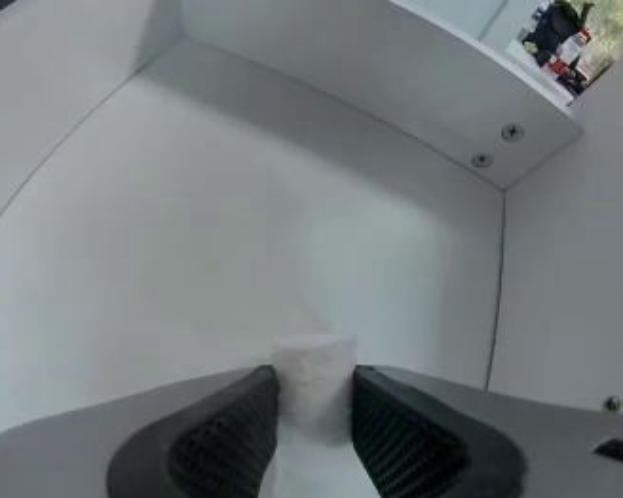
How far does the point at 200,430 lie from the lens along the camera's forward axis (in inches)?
2.64

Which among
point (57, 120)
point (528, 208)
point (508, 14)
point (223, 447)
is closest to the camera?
point (223, 447)

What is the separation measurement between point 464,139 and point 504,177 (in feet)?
0.153

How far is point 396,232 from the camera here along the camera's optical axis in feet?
0.525

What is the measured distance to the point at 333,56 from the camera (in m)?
0.158

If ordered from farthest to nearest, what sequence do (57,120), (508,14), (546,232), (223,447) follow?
(508,14) > (546,232) > (57,120) > (223,447)

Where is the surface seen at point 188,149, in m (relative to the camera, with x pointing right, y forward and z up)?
(-0.068, 0.144, 0.054)

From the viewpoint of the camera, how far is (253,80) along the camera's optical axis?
172mm

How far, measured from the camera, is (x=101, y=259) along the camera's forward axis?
11.5cm

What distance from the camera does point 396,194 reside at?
0.169 meters

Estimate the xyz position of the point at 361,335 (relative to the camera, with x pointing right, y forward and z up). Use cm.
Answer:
(2.4, 13.7, -4.2)

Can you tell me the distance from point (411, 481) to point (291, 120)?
184 mm

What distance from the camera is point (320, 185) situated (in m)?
0.158

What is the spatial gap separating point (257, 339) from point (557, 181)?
202 millimetres

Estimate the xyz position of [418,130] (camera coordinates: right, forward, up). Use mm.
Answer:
(76, 183, 83)

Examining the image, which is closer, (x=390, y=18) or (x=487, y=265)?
(x=390, y=18)

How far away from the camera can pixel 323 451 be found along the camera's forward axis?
111 millimetres

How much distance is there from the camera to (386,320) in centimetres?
14.2

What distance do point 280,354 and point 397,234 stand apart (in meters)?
0.094

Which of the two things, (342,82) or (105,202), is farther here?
(342,82)

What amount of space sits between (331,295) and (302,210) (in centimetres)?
4.7

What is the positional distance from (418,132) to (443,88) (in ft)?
0.124
